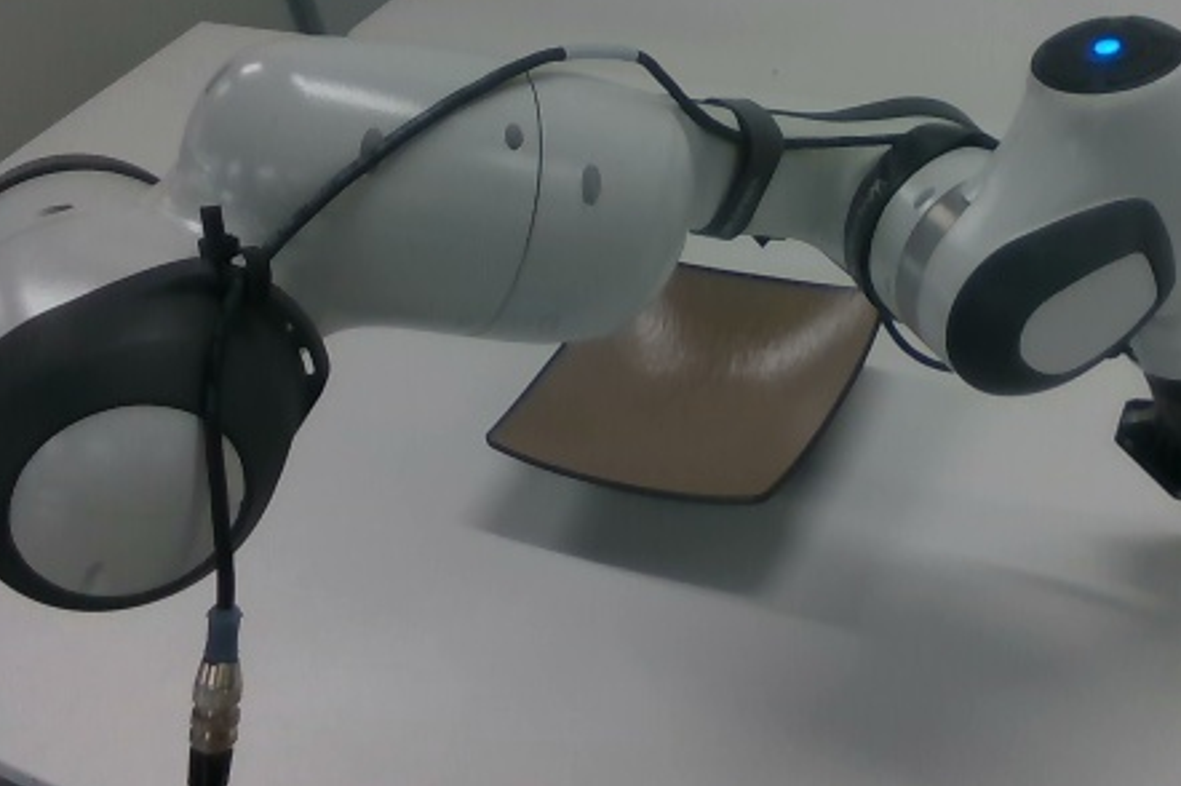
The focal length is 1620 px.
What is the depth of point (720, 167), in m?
0.739
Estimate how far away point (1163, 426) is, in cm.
87.5
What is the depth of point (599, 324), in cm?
61.3
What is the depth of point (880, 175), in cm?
77.1
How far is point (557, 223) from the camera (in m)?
0.579
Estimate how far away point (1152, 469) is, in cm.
90.3
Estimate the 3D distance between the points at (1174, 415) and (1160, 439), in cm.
7.0
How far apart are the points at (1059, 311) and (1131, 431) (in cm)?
22.2
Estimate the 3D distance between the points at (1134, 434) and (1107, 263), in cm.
22.7
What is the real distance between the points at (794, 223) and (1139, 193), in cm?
16.6
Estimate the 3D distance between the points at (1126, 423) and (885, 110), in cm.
23.8
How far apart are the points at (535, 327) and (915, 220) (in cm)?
21.1
